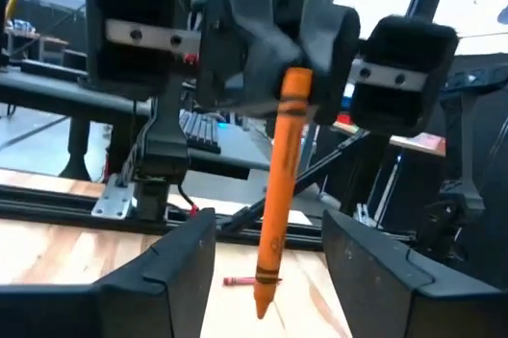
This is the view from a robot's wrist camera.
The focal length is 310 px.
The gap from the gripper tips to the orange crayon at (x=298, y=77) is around 5.0 centimeters.
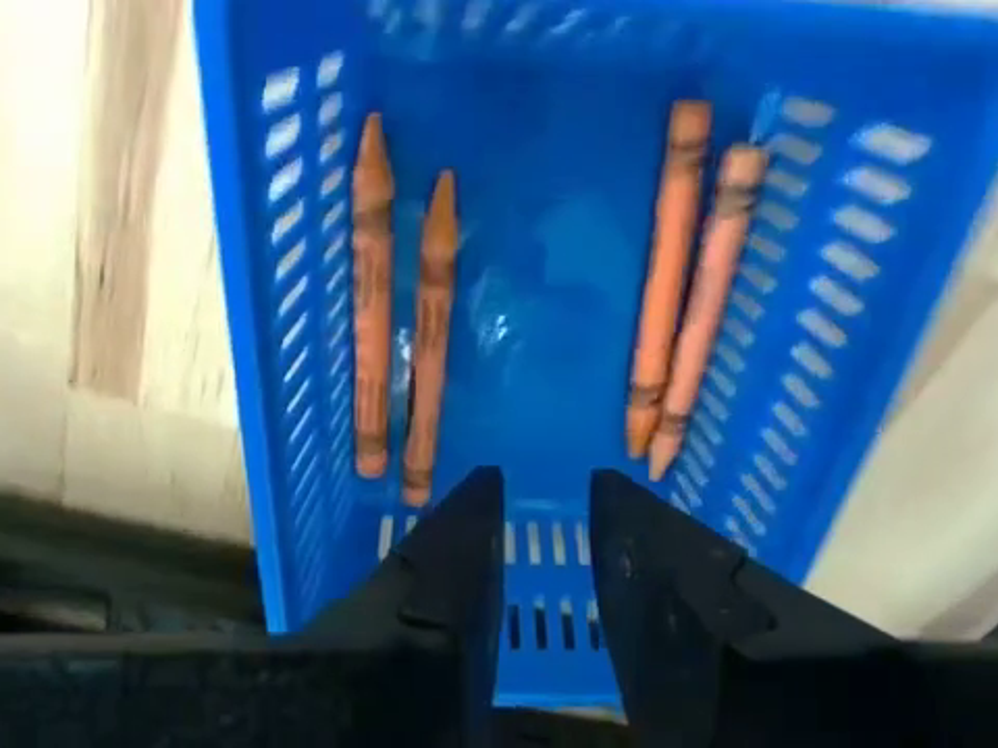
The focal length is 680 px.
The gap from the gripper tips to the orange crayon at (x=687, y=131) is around 8.4 centimeters.
